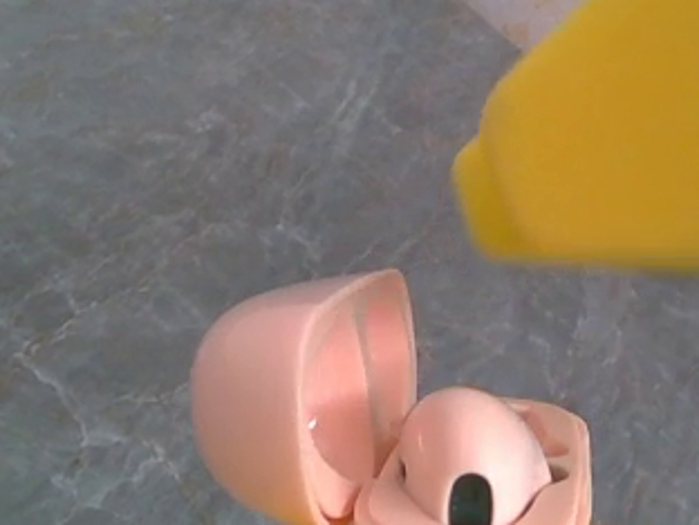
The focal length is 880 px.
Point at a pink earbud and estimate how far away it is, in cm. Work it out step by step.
Location: (473, 472)
Endpoints: (415, 407), (521, 514)
Size in pixels = sqrt((521 - 415)^2 + (514 - 407)^2) = 151 px
Actual size ≈ 1.2 cm
Depth = focal length * actual size / size in pixels = 880 * 1.2 / 151 = 7.0 cm
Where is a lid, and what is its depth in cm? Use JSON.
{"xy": [305, 373], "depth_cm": 7.2}
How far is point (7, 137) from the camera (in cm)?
39.2
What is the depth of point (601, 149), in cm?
7.2
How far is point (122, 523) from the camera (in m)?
0.29
